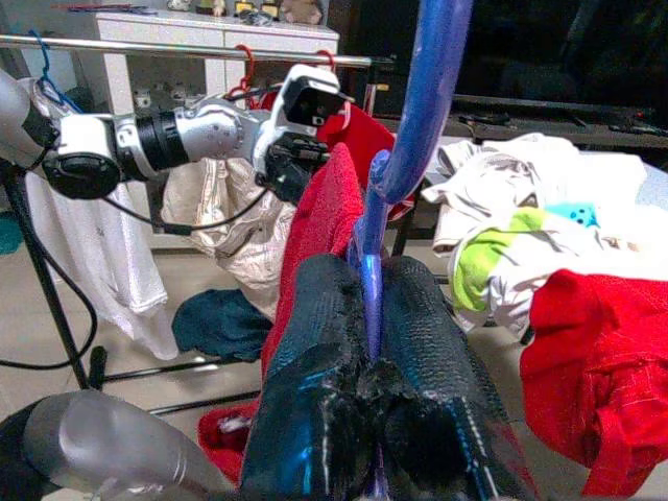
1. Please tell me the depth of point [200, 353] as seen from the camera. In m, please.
1.296 metres.
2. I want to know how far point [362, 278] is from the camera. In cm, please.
7.9 centimetres.
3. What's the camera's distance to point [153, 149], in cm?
39.3 centimetres.
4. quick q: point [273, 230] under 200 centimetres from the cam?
Yep.
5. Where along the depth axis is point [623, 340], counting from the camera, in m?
0.451 metres.
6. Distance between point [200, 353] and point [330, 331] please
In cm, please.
133.6 centimetres.
